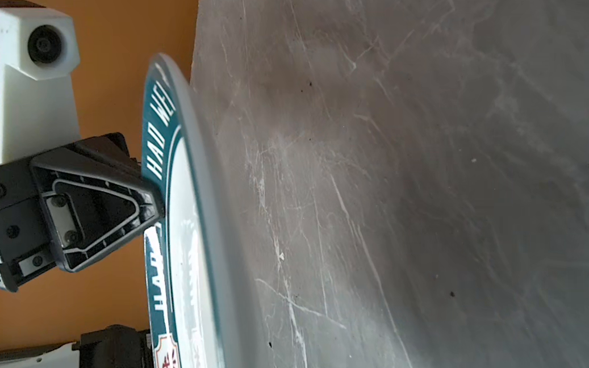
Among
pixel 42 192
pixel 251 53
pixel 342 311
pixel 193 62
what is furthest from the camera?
pixel 193 62

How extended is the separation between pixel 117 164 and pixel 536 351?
0.203m

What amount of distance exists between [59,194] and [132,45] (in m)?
0.461

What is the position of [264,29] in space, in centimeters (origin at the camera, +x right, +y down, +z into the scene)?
(-2.9, -13.6, 35.8)

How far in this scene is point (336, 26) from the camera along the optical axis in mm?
257

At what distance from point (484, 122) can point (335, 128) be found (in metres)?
0.105

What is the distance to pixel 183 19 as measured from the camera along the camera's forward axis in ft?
1.978

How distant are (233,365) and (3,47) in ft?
0.679

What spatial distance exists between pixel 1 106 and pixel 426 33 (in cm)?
22.4

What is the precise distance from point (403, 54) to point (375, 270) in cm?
10.9

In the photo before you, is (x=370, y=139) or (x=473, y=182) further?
(x=370, y=139)

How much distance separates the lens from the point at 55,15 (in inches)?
7.63

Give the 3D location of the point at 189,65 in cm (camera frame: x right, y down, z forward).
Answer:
(-17.8, -18.5, 62.6)

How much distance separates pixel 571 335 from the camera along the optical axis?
13.5 cm

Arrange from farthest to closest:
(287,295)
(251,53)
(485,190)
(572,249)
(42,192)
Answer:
(251,53) > (287,295) > (42,192) > (485,190) > (572,249)

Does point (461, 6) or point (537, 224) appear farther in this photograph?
point (461, 6)

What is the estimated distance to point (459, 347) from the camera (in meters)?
0.171

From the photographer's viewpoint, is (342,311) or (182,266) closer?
(182,266)

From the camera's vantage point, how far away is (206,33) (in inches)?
20.99

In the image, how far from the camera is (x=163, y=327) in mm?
196

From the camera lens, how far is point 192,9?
1.980 ft

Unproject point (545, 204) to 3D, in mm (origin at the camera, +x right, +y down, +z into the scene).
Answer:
(88, 7, 143)

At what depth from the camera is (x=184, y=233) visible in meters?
0.169
